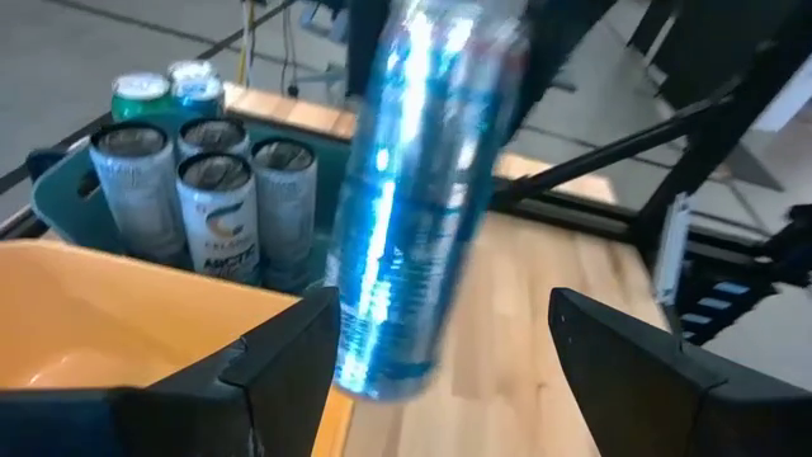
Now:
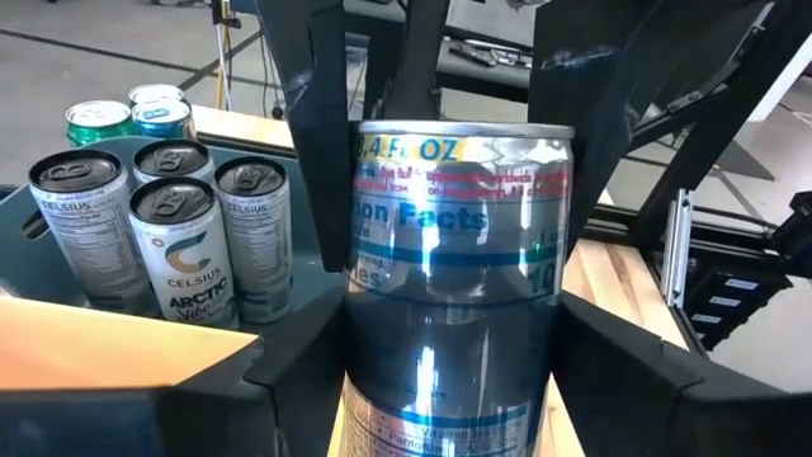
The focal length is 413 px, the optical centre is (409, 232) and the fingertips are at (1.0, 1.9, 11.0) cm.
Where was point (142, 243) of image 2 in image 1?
[186, 208]
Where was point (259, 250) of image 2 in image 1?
[285, 222]
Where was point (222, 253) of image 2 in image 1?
[253, 222]
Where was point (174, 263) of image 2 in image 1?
[212, 228]
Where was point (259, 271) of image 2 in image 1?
[283, 241]
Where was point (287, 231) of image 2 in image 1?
[311, 207]
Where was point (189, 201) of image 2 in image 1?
[230, 172]
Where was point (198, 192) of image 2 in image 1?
[238, 165]
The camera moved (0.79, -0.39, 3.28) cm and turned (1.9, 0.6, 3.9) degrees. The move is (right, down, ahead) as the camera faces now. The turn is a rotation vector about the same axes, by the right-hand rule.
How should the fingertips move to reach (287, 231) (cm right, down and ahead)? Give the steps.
In image 1: (311, 207)
Lens distortion: small
Without the rotation = (311, 207) rotated by (-1.9, -0.6, -3.9) degrees = (306, 228)
Parallax in x = 306 - 287 = 19 px
Pixels from centre = 306 - 409 = -103 px
Depth = (focal length * move right - pixels from centre * move ahead) / parallax = (413 * 0.79 - (-103) * 3.28) / 19 = (326.27 - (-337.84)) / 19 = 664.11 / 19 = 35.0 cm
Right of the camera = (x - centre x) * depth / focal length = (287 - 409) * 35.0 / 413 = -10.3 cm
Down from the camera = (y - centre y) * depth / focal length = (231 - 232) * 35.0 / 413 = -0.1 cm
From the fingertips = (right, down, depth) - fingertips = (-10.3, -0.1, 35.0) - (1.0, 1.9, 11.0) = (-11.3, -2.0, 24.0) cm
Between the fingers? no
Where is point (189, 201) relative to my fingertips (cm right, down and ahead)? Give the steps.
In image 1: (230, 172)
Lens distortion: small
Without the rotation = (230, 172) rotated by (-1.9, -0.6, -3.9) degrees = (222, 198)
Parallax in x = 222 - 189 = 33 px
Pixels from centre = 222 - 409 = -187 px
Depth = (focal length * move right - pixels from centre * move ahead) / parallax = (413 * 0.79 - (-187) * 3.28) / 33 = (326.27 - (-613.36)) / 33 = 939.63 / 33 = 28.5 cm
Right of the camera = (x - centre x) * depth / focal length = (189 - 409) * 28.5 / 413 = -15.2 cm
Down from the camera = (y - centre y) * depth / focal length = (201 - 232) * 28.5 / 413 = -2.1 cm
From the fingertips = (right, down, depth) - fingertips = (-15.2, -2.1, 28.5) - (1.0, 1.9, 11.0) = (-16.2, -4.0, 17.5) cm
Between the fingers? no
